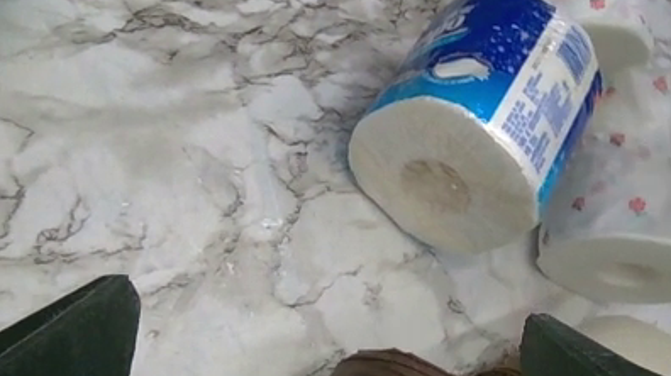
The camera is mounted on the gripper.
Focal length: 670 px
How far left or right should I steer the arm to line up with the white roll at (x=629, y=226)? (in millimeters) Roughly is fine. Leave out the unit. Positive means right.
169

